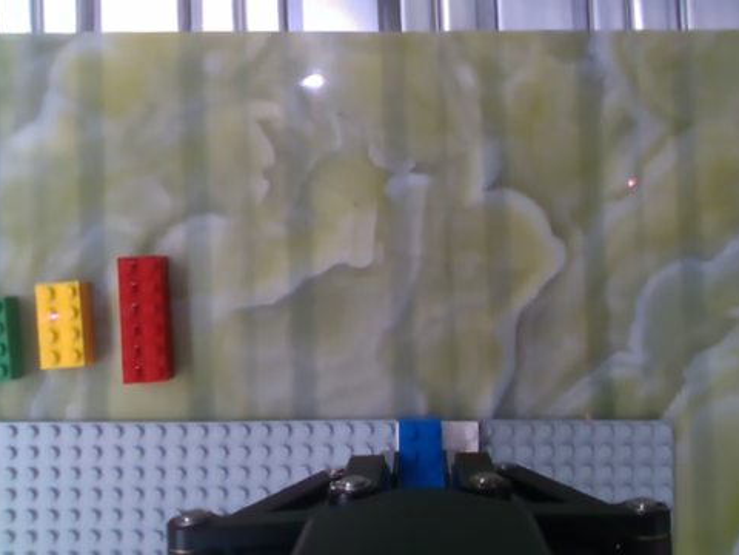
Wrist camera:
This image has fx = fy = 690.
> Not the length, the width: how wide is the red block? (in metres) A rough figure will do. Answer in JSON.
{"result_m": 0.02}
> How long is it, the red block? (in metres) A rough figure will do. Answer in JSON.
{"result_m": 0.05}
